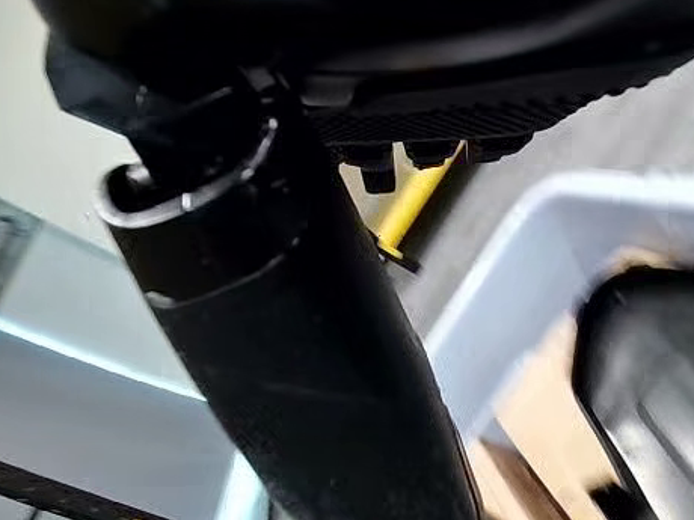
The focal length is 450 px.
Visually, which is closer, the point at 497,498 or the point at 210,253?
the point at 210,253

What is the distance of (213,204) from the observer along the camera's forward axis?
62 mm

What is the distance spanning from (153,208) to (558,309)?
35.5 cm

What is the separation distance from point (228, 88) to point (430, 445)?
7.1 centimetres

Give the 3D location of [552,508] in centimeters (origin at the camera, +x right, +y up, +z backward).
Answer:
(13.1, -15.8, -28.3)

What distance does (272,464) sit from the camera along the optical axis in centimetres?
8.1

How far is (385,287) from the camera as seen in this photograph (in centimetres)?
8.0

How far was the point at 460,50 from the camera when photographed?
5.5 cm

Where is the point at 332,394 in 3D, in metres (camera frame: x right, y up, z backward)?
(-0.002, -0.022, -0.075)

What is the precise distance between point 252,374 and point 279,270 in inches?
0.72

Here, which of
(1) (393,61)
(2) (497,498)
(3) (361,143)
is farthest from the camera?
(2) (497,498)

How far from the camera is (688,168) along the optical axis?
779mm

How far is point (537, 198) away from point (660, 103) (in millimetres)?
844

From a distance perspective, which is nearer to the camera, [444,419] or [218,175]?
[218,175]

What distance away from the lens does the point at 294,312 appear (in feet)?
0.227

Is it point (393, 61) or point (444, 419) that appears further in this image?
point (444, 419)

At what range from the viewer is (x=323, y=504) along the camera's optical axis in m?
0.084

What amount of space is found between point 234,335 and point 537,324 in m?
0.342

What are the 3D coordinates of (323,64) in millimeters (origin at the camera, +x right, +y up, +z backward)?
(-3, 25, -58)

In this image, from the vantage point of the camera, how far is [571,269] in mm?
344

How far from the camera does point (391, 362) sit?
77 mm

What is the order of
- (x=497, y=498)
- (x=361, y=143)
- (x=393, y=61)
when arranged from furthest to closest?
(x=497, y=498) → (x=361, y=143) → (x=393, y=61)
